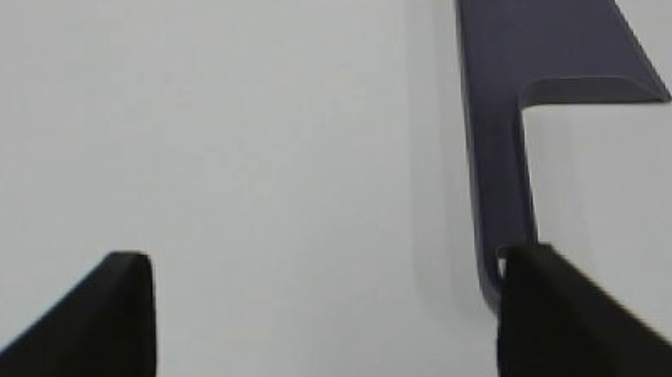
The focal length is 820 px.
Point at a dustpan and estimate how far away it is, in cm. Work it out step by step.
Pixel: (530, 29)
Endpoints: (463, 98), (660, 80)
Span in pixels = √((660 - 463)² + (98 - 80)²) = 198 px
Real span ≈ 10.9 cm
Depth = focal length · real span / span in pixels = 820 · 10.9 / 198 = 45.1 cm
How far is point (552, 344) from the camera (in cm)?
9.8
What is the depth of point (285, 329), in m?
0.376
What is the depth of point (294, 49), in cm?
48.9
